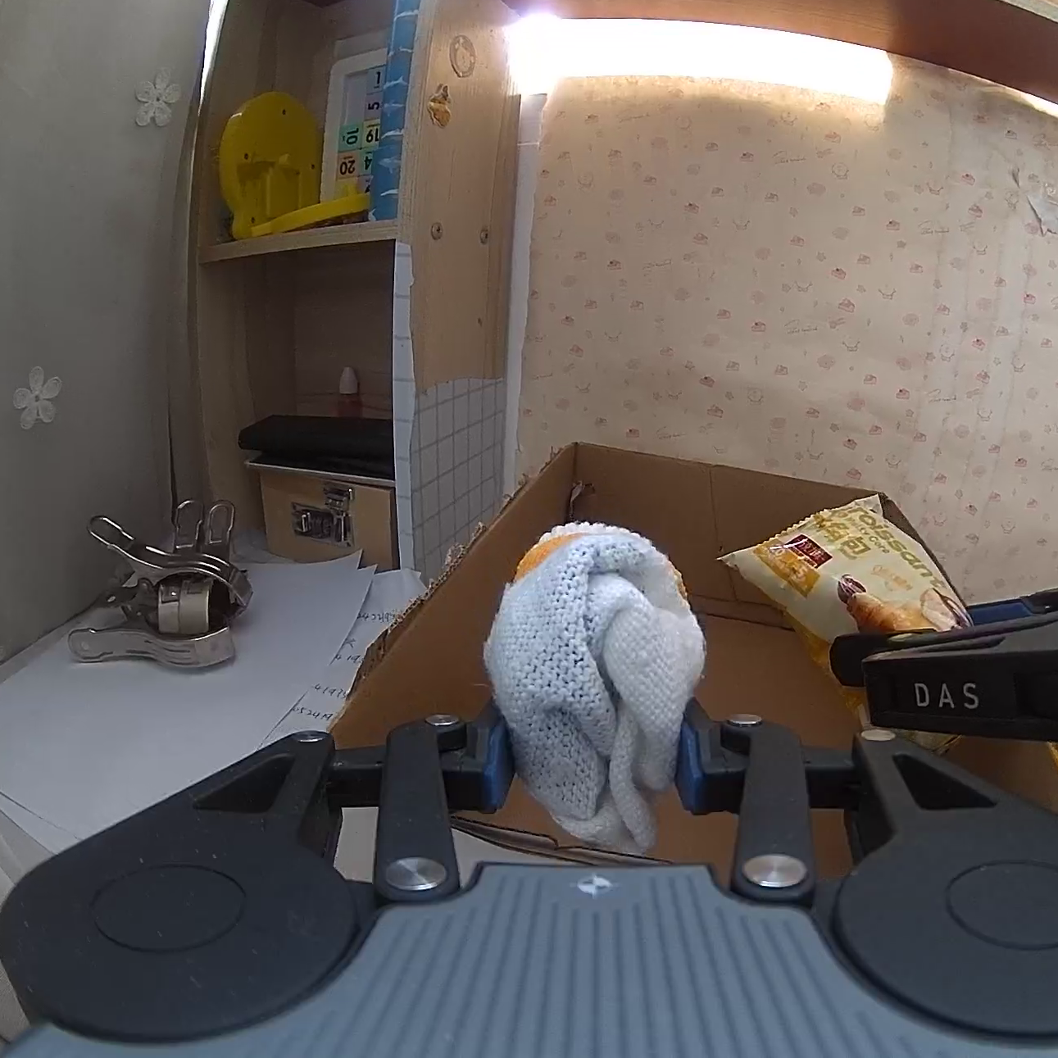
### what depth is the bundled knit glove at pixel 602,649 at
Looks like 11.4 cm.

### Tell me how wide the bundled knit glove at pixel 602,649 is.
Something like 4.1 cm.

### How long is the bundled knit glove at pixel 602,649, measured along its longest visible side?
Around 6.2 cm, longest side.

